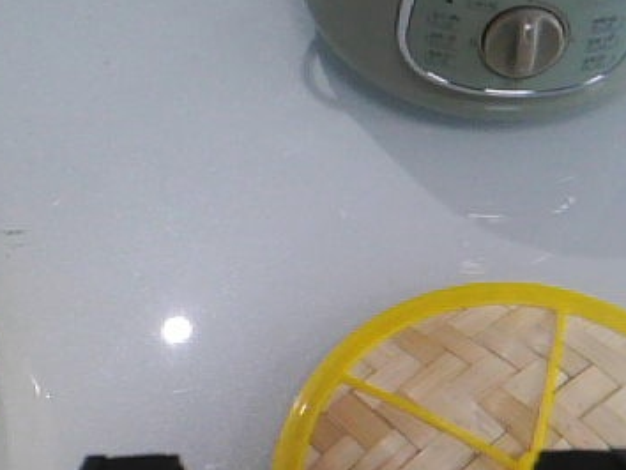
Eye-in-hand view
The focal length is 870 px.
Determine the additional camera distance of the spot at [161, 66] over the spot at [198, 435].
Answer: 147 mm
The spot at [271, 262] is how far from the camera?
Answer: 473 mm
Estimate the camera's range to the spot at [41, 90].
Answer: 552 mm
